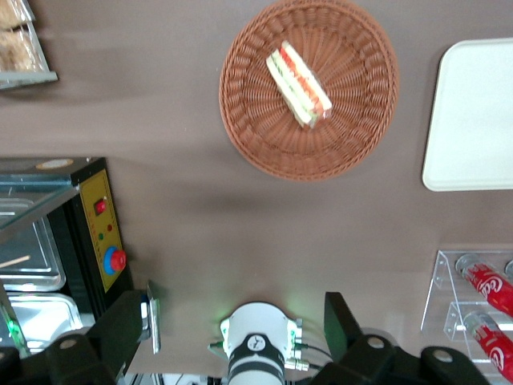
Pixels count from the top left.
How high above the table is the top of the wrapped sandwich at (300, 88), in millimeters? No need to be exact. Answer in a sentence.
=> Its top is 131 millimeters up.
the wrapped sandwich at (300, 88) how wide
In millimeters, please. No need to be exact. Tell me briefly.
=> Around 54 millimeters, I'd say.
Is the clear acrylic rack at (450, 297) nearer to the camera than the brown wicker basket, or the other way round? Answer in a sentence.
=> The closer one is the brown wicker basket.
